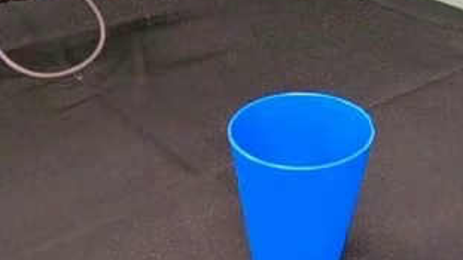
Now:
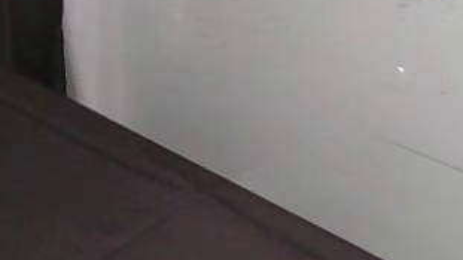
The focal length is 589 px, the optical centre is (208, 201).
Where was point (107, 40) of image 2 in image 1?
out of view
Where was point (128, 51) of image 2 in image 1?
out of view
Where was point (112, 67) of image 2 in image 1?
out of view
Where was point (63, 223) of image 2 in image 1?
[379, 59]
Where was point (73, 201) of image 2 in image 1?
[385, 45]
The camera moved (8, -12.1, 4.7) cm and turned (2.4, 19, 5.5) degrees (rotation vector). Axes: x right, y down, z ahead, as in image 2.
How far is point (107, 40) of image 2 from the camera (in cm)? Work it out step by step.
Match in image 1: out of view, so can't triangulate
Estimated depth ≈ 97.3 cm
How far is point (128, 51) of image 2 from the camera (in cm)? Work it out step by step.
Match in image 1: out of view, so can't triangulate
Estimated depth ≈ 94.8 cm
